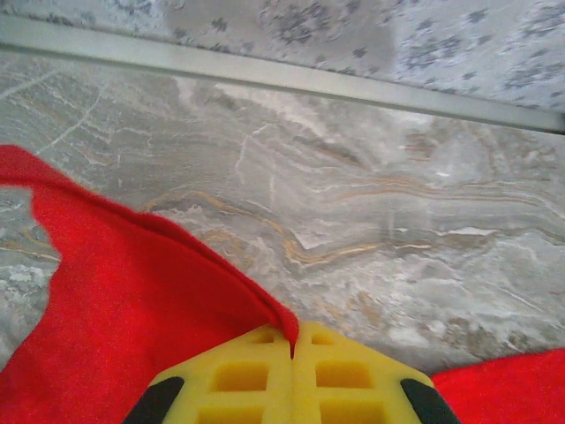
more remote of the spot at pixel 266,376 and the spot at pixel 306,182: The spot at pixel 306,182.
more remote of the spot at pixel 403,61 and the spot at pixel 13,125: The spot at pixel 403,61.
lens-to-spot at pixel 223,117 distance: 0.259 m.
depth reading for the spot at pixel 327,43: 0.274 m.
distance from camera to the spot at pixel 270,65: 0.281 m.
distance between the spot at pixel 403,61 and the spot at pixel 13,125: 0.295 m.
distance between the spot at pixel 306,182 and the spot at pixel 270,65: 0.100 m.
